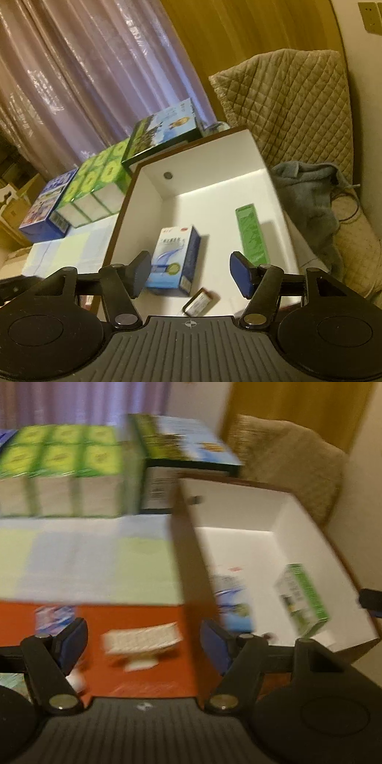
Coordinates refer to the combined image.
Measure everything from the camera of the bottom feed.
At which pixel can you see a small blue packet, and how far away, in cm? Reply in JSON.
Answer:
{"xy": [53, 618], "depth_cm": 30.6}

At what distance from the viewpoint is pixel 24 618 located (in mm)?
322

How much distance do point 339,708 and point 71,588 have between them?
0.382 m

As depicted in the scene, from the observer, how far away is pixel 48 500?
43.0cm

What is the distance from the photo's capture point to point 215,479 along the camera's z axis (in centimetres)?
46.4

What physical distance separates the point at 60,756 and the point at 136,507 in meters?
0.506

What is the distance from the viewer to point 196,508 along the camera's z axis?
1.656 ft

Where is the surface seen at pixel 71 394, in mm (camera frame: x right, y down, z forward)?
(-582, -923, 1099)

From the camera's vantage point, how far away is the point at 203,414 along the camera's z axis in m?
0.757

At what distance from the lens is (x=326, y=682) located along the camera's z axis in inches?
2.68

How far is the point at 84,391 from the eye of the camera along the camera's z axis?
43.49 inches

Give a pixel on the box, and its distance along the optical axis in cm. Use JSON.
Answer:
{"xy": [187, 580], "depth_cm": 37.4}

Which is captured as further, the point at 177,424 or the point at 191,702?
the point at 177,424

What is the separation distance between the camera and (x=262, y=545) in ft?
1.811

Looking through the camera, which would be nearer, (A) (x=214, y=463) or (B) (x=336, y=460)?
(A) (x=214, y=463)

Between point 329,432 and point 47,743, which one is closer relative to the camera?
point 47,743

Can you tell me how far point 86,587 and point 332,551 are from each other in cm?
39.6

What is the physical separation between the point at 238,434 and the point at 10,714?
0.725 metres

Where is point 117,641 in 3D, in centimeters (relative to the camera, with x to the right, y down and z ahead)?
(-8.0, 7.8, 29.5)
